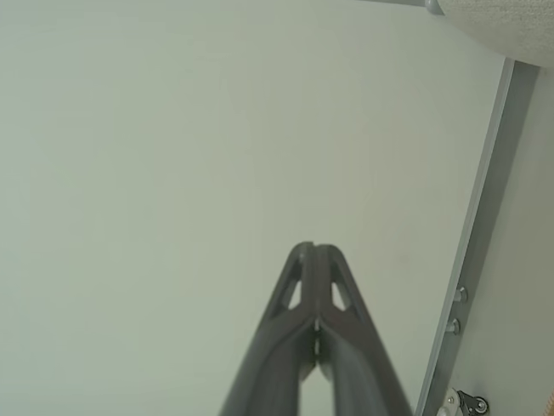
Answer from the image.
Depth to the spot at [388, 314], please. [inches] 35 in
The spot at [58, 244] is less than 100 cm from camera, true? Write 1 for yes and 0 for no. 1
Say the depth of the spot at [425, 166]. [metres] 0.75 m
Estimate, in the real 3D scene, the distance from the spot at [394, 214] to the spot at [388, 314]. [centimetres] 24 cm
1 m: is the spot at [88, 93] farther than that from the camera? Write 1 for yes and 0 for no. 0
